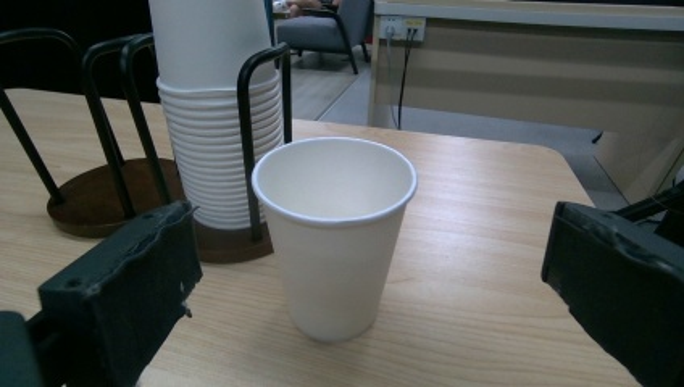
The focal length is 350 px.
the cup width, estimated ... 61 millimeters.
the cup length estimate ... 101 millimeters.
